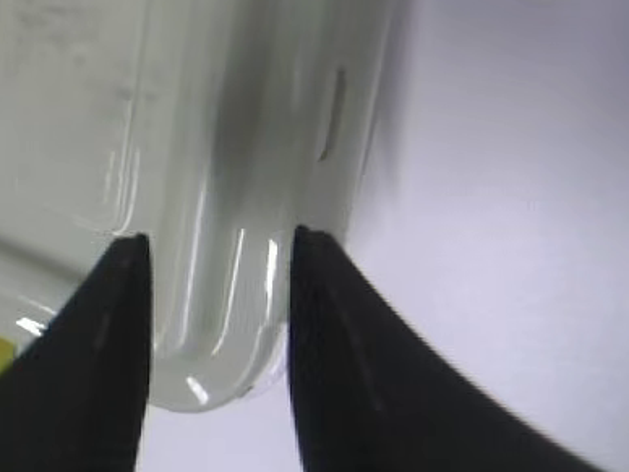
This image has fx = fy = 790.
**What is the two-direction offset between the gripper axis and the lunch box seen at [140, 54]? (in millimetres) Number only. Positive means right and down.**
-14, -21

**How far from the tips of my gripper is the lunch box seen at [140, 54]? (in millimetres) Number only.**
54

